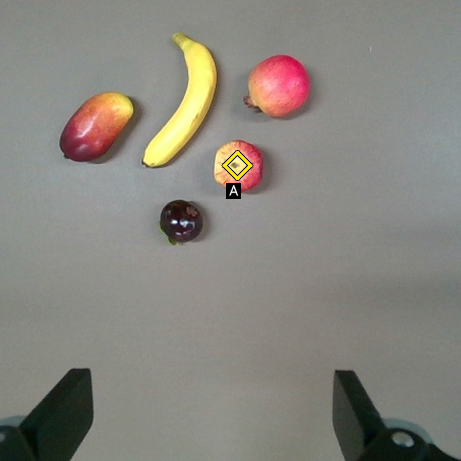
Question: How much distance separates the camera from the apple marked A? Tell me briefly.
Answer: Its depth is about 53.4 cm.

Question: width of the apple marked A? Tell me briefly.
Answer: About 6.3 cm.

